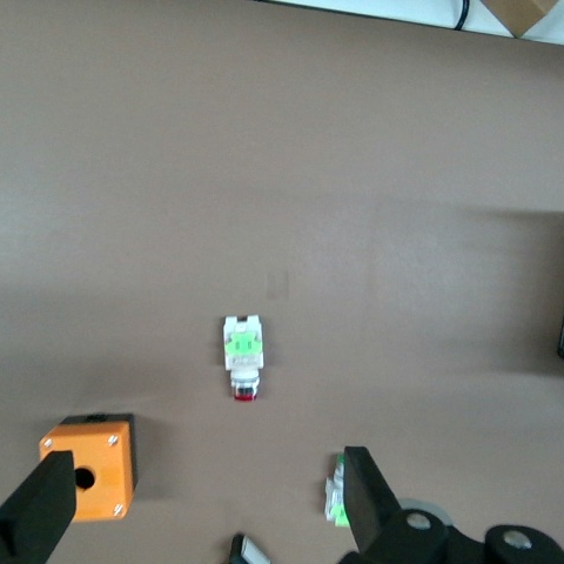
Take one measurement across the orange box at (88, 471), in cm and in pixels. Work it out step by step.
Actual span ~ 9.4 cm
Edges: (85, 415), (91, 520)
Span in pixels = sqrt((91 - 85)**2 + (520 - 415)**2) = 105 px
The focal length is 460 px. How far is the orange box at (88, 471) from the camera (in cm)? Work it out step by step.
Distance = focal length * actual span / span in pixels = 460 * 9.4 / 105 = 41.2 cm
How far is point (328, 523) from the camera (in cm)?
47.8
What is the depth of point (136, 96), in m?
0.45
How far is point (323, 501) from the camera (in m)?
0.48
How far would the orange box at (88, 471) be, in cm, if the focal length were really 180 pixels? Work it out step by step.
Distance = focal length * actual span / span in pixels = 180 * 9.4 / 105 = 16.1 cm
